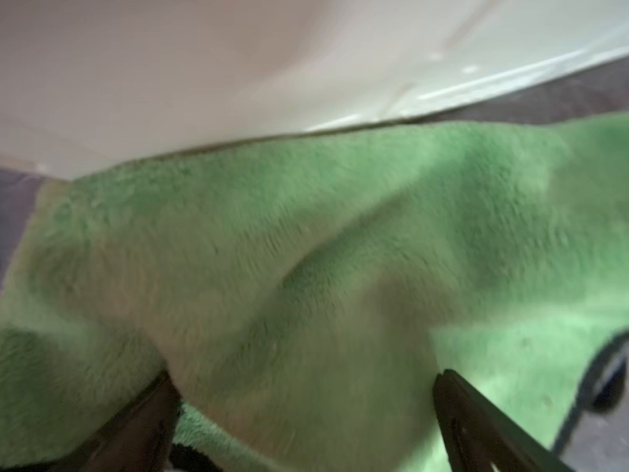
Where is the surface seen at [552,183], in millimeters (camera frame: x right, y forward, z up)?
(74, 85, 15)

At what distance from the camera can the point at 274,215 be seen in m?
0.075

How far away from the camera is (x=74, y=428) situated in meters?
0.074

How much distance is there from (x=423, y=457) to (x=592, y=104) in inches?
5.95

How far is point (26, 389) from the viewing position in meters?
0.070

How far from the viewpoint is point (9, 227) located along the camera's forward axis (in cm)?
8.9

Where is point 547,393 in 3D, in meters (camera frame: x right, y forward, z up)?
(0.089, 0.104, -0.056)

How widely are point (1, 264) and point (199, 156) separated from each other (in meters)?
0.086

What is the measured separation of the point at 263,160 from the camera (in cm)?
7.3

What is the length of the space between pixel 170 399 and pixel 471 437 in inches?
3.60

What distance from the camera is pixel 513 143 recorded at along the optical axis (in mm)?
86

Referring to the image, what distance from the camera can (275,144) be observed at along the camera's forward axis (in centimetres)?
7.4

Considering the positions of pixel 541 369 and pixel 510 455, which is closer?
pixel 510 455

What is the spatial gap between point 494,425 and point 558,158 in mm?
78

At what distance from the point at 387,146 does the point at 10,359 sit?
0.390ft

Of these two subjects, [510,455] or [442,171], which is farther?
[442,171]

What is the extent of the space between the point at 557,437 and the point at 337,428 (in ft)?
0.328

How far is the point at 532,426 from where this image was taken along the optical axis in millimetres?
105

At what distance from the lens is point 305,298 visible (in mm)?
83

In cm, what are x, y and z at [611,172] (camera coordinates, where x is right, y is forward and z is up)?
(9.6, 8.8, 1.9)

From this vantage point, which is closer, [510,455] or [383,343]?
[510,455]
